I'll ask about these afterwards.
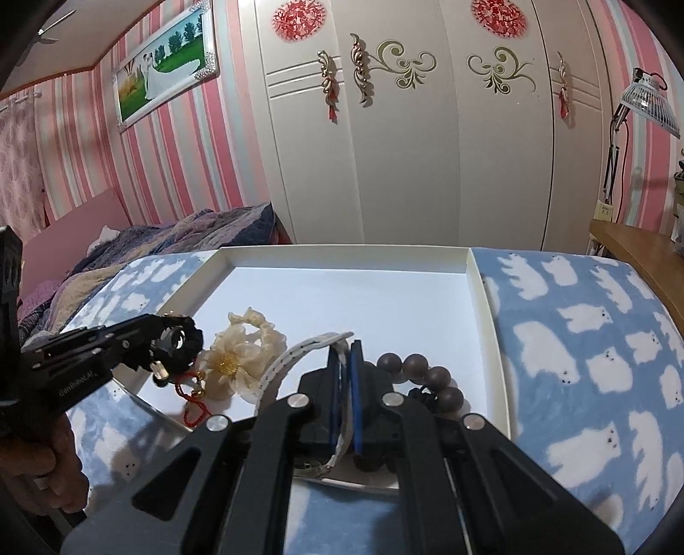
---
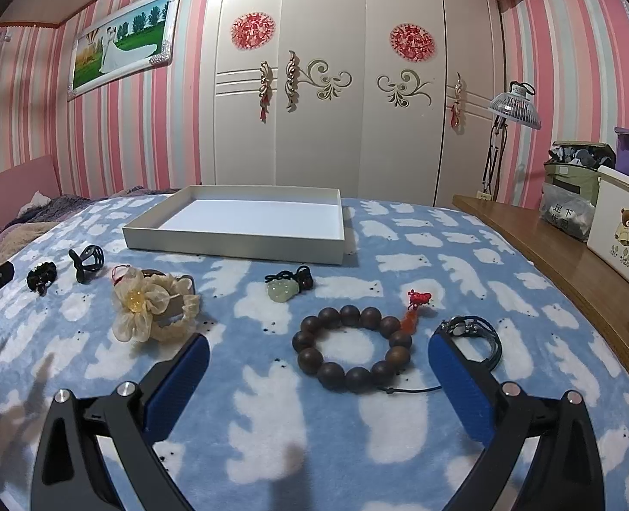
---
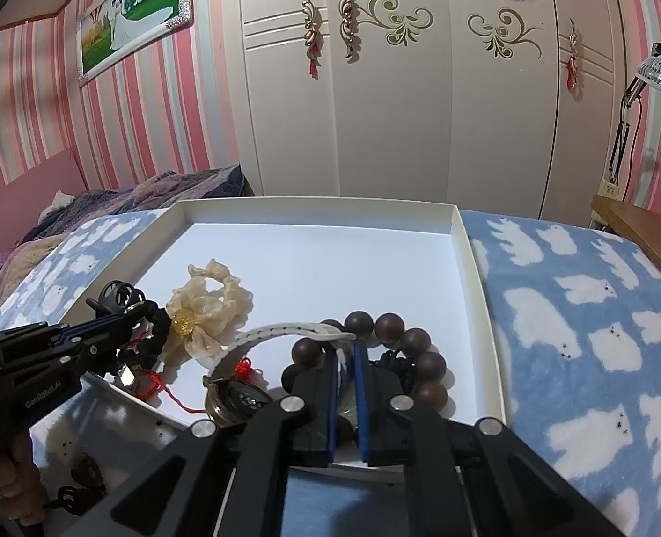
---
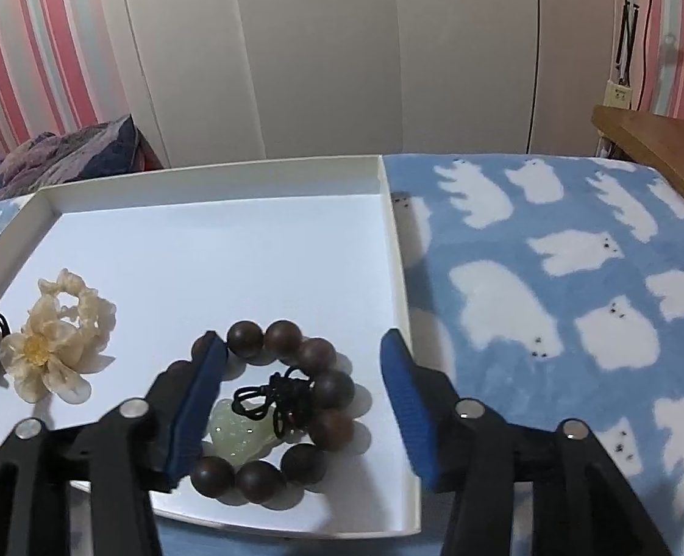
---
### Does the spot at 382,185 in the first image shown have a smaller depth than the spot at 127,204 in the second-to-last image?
yes

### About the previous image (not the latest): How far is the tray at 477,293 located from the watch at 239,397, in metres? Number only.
0.155

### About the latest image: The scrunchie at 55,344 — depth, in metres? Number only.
0.163

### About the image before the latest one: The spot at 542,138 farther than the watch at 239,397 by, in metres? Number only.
0.608

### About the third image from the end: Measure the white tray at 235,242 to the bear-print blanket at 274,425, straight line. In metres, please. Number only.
0.225

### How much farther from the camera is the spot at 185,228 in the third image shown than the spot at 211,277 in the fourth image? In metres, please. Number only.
0.099

